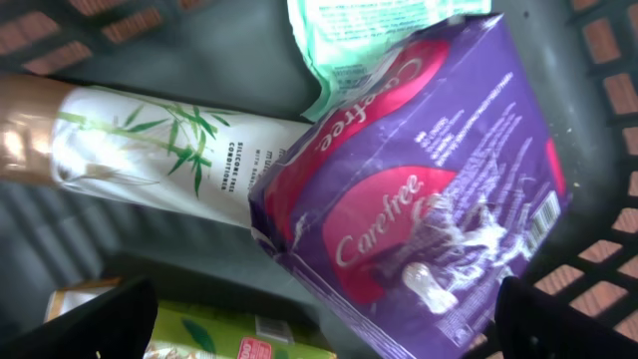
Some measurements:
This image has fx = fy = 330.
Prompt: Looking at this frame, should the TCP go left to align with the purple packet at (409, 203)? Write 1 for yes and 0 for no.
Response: 0

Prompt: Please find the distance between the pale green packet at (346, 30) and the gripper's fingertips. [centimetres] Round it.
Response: It's 14 centimetres.

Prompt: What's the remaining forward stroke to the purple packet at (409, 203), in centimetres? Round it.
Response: 3 centimetres more.

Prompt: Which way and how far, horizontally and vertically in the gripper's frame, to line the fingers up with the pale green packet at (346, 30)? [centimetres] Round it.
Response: Move 1 centimetre right and 7 centimetres up.

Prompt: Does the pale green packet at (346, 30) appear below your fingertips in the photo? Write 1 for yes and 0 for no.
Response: 0.

